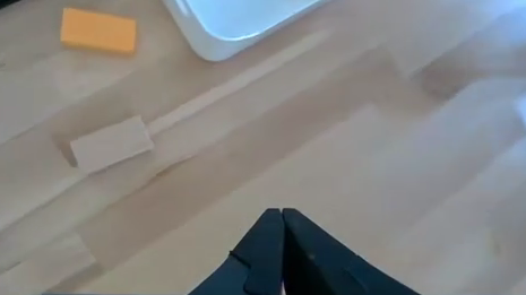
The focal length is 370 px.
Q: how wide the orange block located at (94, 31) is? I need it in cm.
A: Around 3.1 cm across.
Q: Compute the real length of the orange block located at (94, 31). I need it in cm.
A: Somewhere around 6.2 cm.
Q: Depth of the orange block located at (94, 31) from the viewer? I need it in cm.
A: Roughly 32.1 cm.
